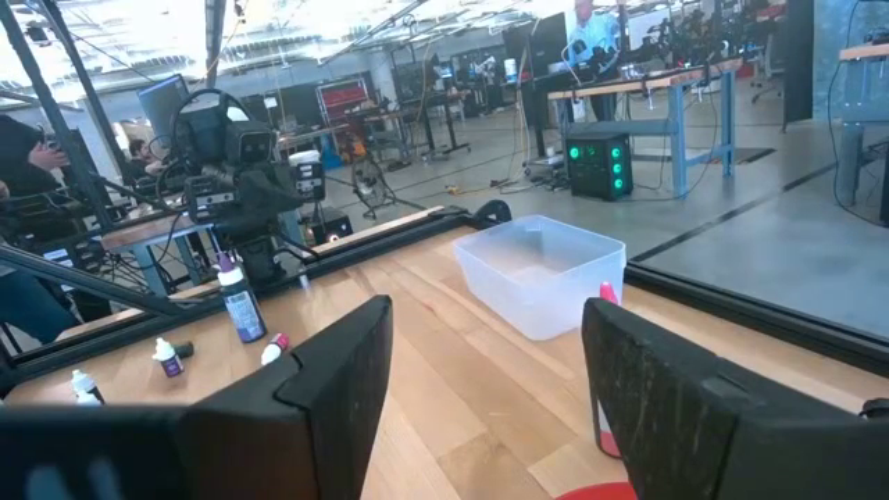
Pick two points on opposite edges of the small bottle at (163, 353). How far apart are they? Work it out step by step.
Physical span ≈ 4.5 cm
Endpoints: (155, 342), (178, 372)
Span in the image = √((178 − 155)² + (372 − 342)²) = 38 px
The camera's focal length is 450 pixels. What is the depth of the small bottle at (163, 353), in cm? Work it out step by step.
Distance = focal length × physical span / span in the image = 450 × 4.5 / 38 = 53.3 cm
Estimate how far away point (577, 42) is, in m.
3.269
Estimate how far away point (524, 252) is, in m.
0.597
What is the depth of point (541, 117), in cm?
426.0
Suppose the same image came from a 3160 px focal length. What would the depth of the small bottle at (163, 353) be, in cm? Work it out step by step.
Distance = focal length × physical span / span in the image = 3160 × 4.5 / 38 = 374.2 cm
